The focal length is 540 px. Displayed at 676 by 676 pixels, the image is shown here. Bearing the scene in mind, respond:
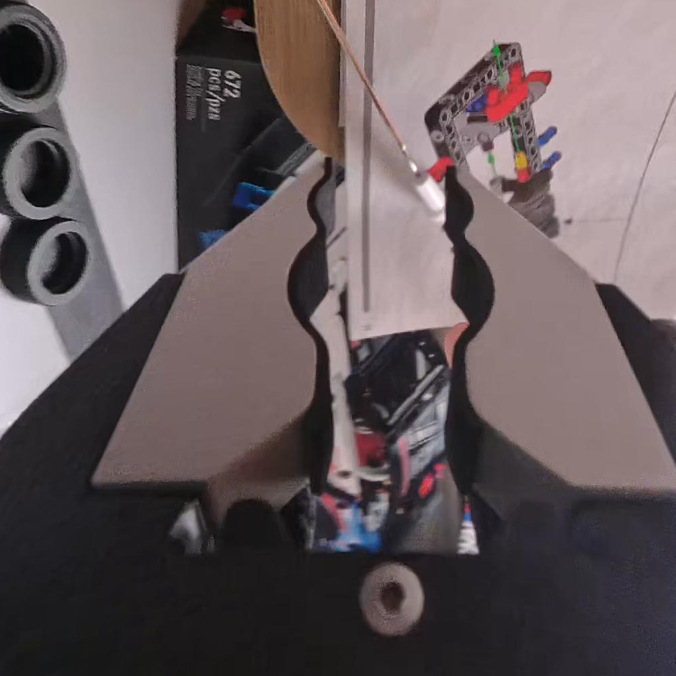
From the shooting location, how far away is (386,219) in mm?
169

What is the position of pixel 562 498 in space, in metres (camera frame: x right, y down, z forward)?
(0.027, 0.018, 0.066)

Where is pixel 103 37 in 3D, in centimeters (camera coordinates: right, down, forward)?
(-12.1, -15.9, 26.8)

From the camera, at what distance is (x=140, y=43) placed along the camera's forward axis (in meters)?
0.29

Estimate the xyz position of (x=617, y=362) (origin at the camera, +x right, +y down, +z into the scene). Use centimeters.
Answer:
(4.1, 0.3, 7.7)

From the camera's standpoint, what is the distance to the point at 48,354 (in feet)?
1.00

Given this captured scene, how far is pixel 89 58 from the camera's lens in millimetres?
265

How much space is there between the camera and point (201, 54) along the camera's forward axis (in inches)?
12.60

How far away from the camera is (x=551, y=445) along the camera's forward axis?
69mm

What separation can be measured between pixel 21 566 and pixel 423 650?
4.2cm

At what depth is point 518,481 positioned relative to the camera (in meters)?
0.07

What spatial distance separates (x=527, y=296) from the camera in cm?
8.8

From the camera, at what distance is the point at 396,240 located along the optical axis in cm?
17.5
